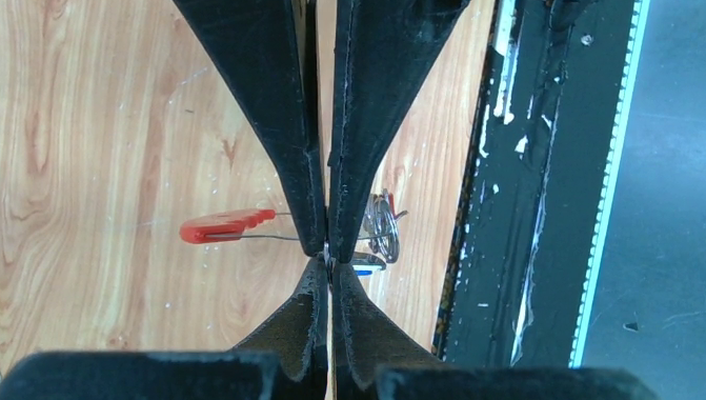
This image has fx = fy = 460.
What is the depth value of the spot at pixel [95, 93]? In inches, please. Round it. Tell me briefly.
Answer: Somewhere near 15 in.
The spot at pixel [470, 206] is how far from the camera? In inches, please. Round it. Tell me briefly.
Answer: The depth is 16 in.
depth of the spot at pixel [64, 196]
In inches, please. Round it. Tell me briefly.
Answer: Close to 15 in.
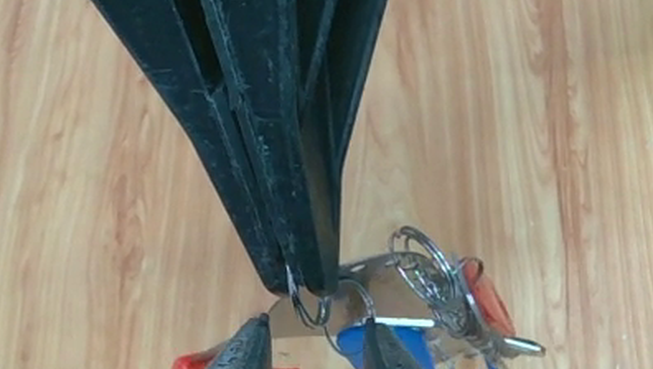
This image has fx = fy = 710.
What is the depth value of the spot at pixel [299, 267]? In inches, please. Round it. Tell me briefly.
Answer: Somewhere near 6 in.
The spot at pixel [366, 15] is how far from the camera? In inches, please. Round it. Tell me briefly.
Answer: The depth is 7 in.
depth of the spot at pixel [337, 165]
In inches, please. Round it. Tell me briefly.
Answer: Close to 6 in.
